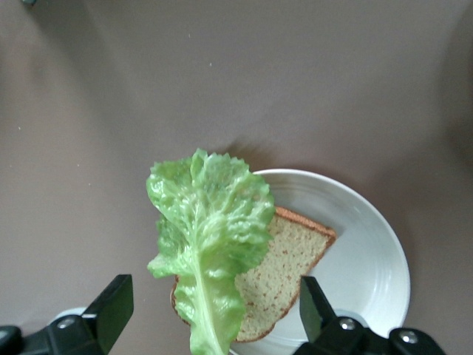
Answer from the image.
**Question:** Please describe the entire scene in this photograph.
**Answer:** A round white plate rests on a plain greyish-brown surface, with a slice of bread upon it. A green lettuce leaf lies over part of the bread and extends past the edge of the plate. Two black gripper fingers reach in from the bottom of the view.

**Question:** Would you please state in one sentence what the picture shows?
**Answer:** The picture shows a black two-fingered gripper near a white plate holding a slice of bread partly covered by a lettuce leaf.

**Question:** Please estimate how far the bread at [275, 275] lies ahead of the gripper tips along its pointing axis.
**Answer:** 8.2 cm.

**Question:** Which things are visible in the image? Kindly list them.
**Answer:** Lettuce leaf, bread slice, white plate, black gripper fingers

**Question:** Which way is the bread at [275, 275] from the fingertips, left or right, and how far?
**Answer:** 4.4 cm right.

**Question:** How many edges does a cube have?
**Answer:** Twelve edges

